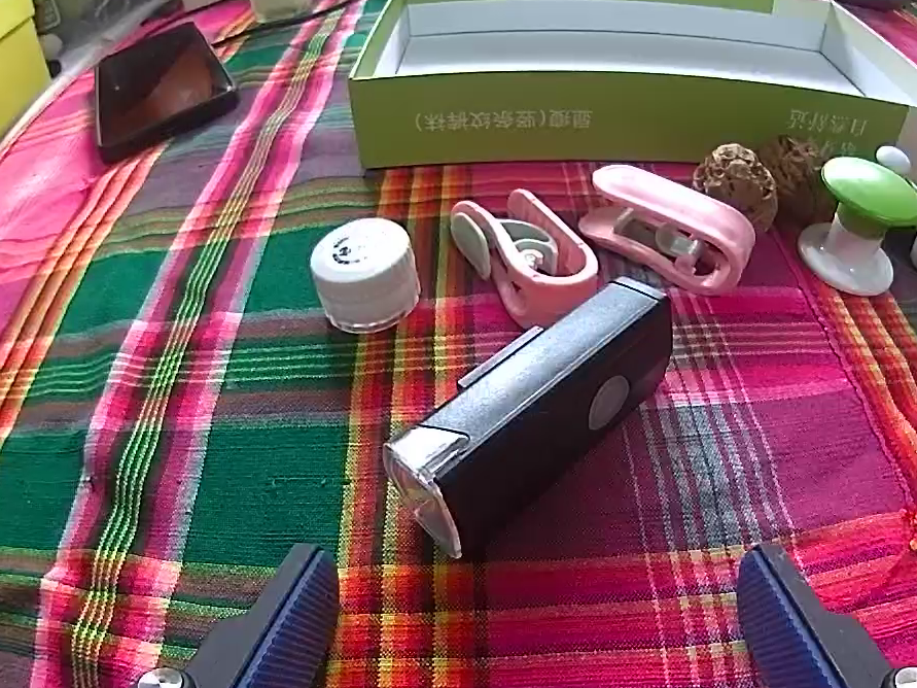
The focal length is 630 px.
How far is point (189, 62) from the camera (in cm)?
27.7
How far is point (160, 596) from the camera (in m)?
0.114
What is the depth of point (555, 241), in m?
0.164
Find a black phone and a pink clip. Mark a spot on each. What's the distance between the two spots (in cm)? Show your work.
Black phone: at (165, 84), depth ≈ 26.1 cm
Pink clip: at (662, 225), depth ≈ 17.2 cm
Gap across the image ≈ 25.5 cm
Depth gap = 26.1 - 17.2 = 8.9 cm
Distance = sqrt(gap across the image^2 + depth gap^2) = sqrt(25.5^2 + 8.9^2) = 27.0 cm
